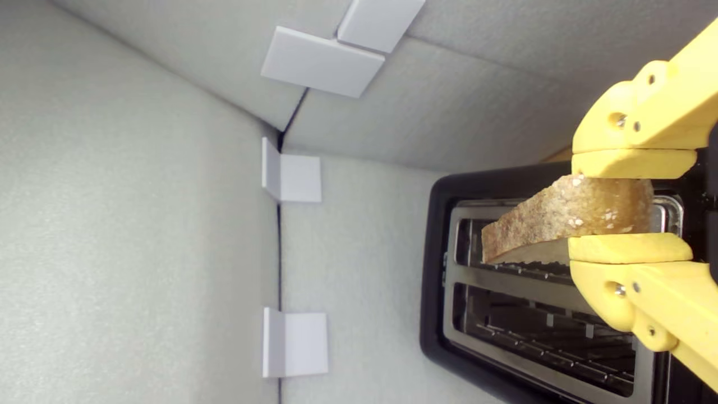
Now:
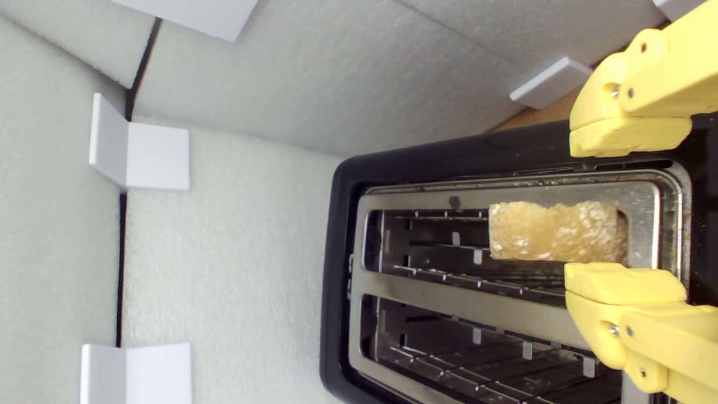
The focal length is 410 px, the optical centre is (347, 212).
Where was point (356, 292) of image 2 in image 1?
[449, 281]
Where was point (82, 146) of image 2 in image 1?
[257, 174]
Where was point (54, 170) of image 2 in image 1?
[244, 192]
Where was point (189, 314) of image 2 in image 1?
[324, 293]
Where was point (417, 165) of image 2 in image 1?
[497, 184]
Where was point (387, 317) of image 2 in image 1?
[475, 302]
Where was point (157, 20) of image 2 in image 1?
[306, 88]
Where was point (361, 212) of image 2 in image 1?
[453, 220]
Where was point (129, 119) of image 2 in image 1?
[280, 152]
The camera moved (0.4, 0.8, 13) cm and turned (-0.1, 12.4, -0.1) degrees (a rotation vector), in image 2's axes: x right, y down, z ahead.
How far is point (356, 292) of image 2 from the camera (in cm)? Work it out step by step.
Match in image 1: (449, 281)
Lens distortion: small
With the camera's turn undone = (449, 281) rotated by (0.1, -12.4, 0.1) degrees = (358, 278)
Disparity in y = 278 − 292 = -14 px
Pixels from centre = 278 − 212 = 66 px
Depth = (focal length × move down − pixels from centre × move ahead) ÷ disparity = (410 × 0.8 − 66 × 13) ÷ (-14) = (328 − 858) ÷ (-14) = -530 ÷ (-14) = 37.9 cm
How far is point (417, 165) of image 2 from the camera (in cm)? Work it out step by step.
Match in image 1: (497, 184)
Lens distortion: small
With the camera's turn undone = (497, 184) rotated by (0.1, -12.4, 0.1) degrees = (402, 185)
Disparity in y = 185 − 165 = 20 px
Pixels from centre = 185 − 212 = -27 px
Depth = (focal length × move down − pixels from centre × move ahead) ÷ disparity = (410 × 0.8 − (-27) × 13) ÷ 20 = (328 − (-351)) ÷ 20 = 679 ÷ 20 = 34.0 cm
